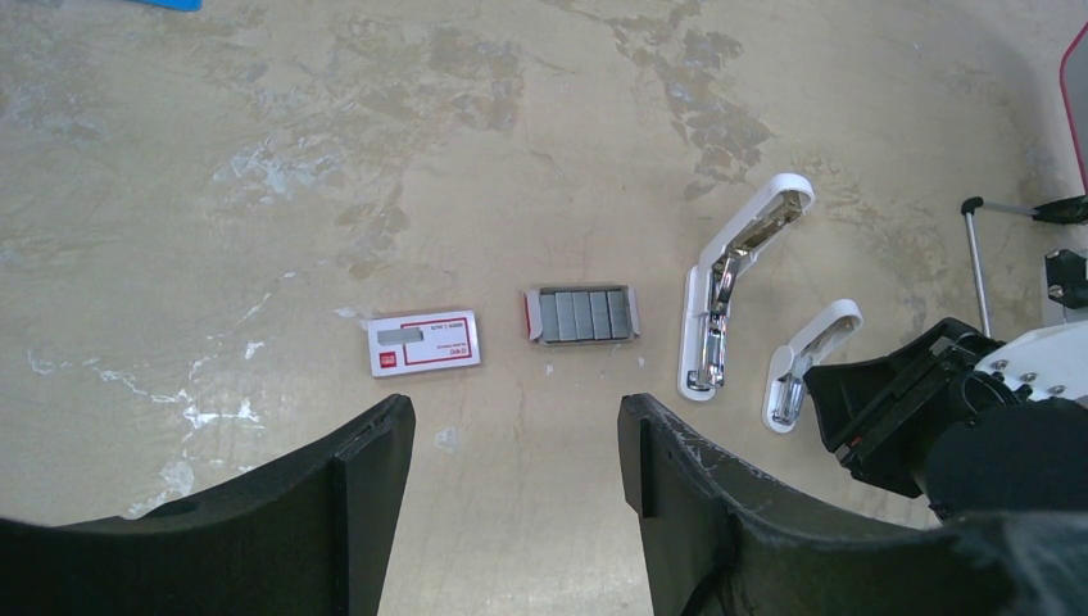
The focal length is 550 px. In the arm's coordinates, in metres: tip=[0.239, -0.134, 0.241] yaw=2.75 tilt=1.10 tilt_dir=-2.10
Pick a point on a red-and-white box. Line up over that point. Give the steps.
Red-and-white box: at (421, 343)
Where the gripper would land: (446, 434)
Offset right in the image ≈ -0.020 m
Offset up in the image ≈ 0.057 m
Image right, in the arm's axes = (cos(yaw), sin(yaw)) = (cos(2.75), sin(2.75)) = (-0.924, 0.382)
Image up, in the arm's axes = (-sin(yaw), cos(yaw)) = (-0.382, -0.924)
Move = offset right * image right + offset up * image up = -0.020 * (-0.924, 0.382) + 0.057 * (-0.382, -0.924) = (-0.003, -0.060) m
Goal = tip + move = (0.239, -0.134) + (-0.003, -0.060) = (0.236, -0.194) m
Length of the move = sqrt((-0.003)^2 + (-0.060)^2) = 0.060 m
Lined up before moving (within 0.02 m)? 0.060 >= 0.02, so no
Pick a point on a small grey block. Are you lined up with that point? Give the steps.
Small grey block: at (598, 300)
Where the gripper would land: (446, 434)
Offset right in the image ≈ 0.104 m
Offset up in the image ≈ 0.096 m
Image right, in the arm's axes = (cos(yaw), sin(yaw)) = (cos(2.75), sin(2.75)) = (-0.924, 0.382)
Image up, in the arm's axes = (-sin(yaw), cos(yaw)) = (-0.382, -0.924)
Move = offset right * image right + offset up * image up = 0.104 * (-0.924, 0.382) + 0.096 * (-0.382, -0.924) = (-0.133, -0.049) m
Goal = tip + move = (0.239, -0.134) + (-0.133, -0.049) = (0.106, -0.183) m
Length of the move = sqrt((-0.133)^2 + (-0.049)^2) = 0.142 m
Lined up (within 0.02 m)? 0.142 >= 0.02, so no
